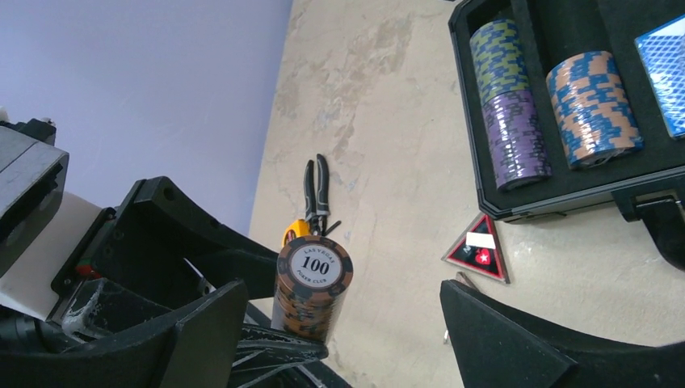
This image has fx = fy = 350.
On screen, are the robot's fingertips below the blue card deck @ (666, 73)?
yes
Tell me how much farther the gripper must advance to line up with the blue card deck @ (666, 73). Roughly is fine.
about 10 centimetres
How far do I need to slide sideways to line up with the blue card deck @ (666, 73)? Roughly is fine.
right: 18 centimetres
